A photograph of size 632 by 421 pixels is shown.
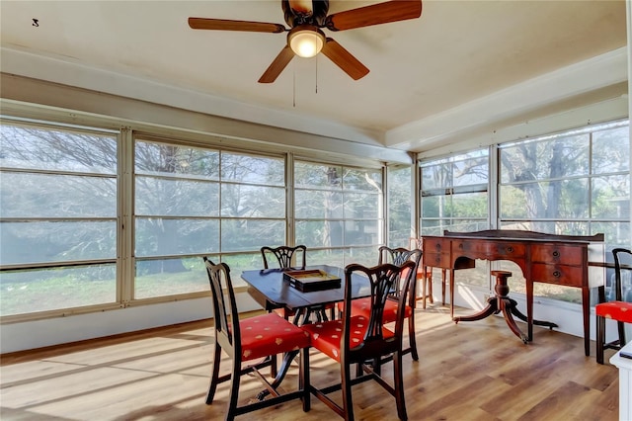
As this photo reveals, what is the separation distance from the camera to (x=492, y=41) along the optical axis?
237cm

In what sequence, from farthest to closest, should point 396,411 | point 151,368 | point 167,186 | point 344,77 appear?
1. point 167,186
2. point 344,77
3. point 151,368
4. point 396,411

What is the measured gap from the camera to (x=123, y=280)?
3260 mm

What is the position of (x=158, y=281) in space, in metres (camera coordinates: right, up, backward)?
(-1.80, -0.81, -3.48)

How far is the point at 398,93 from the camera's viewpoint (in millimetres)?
3355

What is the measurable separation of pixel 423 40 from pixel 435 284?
3.51 meters

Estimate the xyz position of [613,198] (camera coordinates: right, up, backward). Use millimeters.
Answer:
(2864, 119, -2938)

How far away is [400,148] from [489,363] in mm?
3226

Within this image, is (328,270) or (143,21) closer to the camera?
(143,21)

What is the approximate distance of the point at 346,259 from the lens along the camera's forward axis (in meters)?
4.82

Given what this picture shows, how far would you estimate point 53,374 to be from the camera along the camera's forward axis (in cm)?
237

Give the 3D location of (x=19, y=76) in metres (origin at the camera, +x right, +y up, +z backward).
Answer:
(-2.54, 1.15, -2.62)

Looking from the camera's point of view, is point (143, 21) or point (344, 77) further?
point (344, 77)

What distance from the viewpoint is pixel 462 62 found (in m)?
2.69

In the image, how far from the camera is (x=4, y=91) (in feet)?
8.42

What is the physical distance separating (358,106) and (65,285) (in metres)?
3.70

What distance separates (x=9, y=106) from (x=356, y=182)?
415 centimetres

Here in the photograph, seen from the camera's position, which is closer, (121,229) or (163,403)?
(163,403)

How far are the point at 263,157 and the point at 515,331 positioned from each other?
350 centimetres

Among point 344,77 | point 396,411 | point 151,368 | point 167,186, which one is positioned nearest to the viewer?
point 396,411

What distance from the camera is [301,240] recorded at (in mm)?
4434

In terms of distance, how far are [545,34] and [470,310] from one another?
10.3 feet

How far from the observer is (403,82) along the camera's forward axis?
10.1 feet
